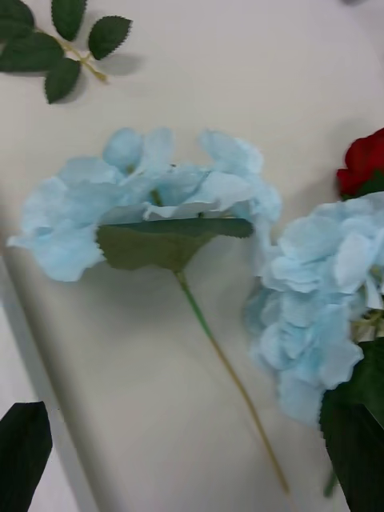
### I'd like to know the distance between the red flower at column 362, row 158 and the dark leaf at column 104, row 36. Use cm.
~24.4 cm

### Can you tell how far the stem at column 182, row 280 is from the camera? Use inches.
~10.1 in

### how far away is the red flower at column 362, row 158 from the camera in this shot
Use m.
~0.258 m

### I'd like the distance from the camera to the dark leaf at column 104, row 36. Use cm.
~27.1 cm

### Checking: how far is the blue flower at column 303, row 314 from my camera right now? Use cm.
~22.9 cm

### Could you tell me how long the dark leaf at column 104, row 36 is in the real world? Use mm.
~42 mm

